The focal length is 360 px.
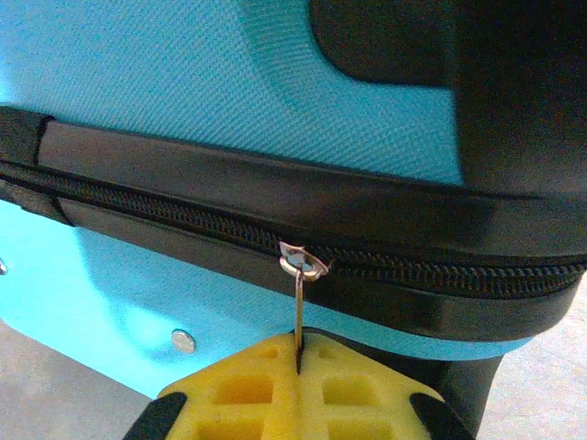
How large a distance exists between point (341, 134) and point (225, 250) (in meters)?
0.043

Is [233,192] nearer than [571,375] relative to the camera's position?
Yes

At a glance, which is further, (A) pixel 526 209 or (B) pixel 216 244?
(B) pixel 216 244

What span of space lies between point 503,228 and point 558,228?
0.033 ft

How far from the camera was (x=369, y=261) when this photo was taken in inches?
3.11

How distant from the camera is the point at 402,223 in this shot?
0.074 metres

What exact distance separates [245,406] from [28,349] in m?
0.257

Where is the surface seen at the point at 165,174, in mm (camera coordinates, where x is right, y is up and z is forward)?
(-31, 12, 92)

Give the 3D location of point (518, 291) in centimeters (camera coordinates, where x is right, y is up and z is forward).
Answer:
(4.7, -1.4, 7.3)

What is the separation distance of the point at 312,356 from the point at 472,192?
0.047 metres

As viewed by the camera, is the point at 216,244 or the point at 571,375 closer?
the point at 216,244

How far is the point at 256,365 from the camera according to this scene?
7.5 cm

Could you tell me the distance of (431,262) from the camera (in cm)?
7.5

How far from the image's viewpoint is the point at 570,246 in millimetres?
69

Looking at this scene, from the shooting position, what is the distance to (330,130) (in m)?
0.073

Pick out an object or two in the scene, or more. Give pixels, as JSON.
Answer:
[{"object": "zipper band", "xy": [166, 182]}]

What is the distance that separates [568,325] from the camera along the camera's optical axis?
10.73 inches

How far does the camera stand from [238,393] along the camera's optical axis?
0.236 ft
